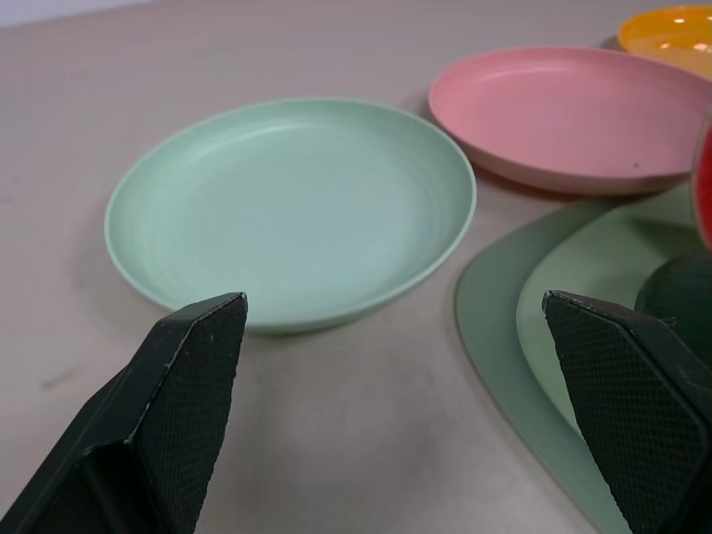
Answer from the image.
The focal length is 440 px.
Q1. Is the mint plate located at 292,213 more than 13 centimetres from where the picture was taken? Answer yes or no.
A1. Yes

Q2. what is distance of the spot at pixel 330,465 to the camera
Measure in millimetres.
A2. 151 millimetres

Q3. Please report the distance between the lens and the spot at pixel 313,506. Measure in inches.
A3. 5.6 inches

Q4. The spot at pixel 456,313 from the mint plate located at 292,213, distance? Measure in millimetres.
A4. 111 millimetres

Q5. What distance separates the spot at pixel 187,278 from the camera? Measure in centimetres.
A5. 21.1 centimetres

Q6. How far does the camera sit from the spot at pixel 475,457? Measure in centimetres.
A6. 15.0 centimetres

